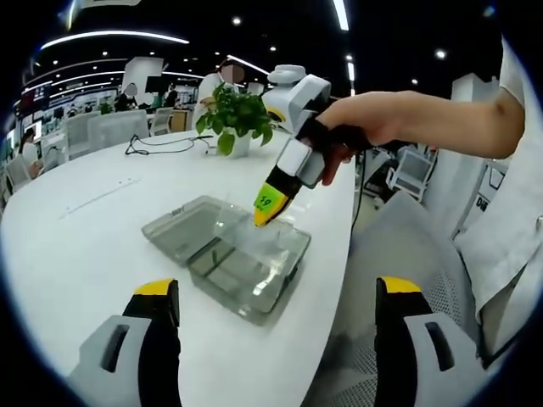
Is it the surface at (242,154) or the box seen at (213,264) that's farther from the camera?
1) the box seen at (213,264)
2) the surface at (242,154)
2
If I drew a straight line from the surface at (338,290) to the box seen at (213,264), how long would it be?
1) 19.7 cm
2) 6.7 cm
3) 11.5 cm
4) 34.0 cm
1
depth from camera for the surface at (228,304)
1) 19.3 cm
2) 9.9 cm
1
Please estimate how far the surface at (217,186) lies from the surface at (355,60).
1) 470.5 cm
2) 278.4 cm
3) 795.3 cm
1
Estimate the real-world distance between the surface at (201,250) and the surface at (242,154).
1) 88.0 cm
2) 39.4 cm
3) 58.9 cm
3
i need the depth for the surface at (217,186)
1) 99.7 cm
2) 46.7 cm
2
